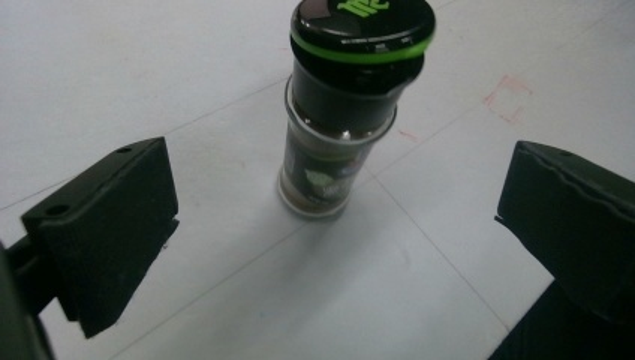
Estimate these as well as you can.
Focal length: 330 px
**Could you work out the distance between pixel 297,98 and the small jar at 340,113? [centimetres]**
1.7cm.

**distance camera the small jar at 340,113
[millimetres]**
102mm.

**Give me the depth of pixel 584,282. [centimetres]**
6.5cm.

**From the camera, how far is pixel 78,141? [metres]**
0.182m.

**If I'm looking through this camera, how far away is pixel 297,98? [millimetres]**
109mm.

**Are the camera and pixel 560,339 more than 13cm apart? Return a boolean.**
True

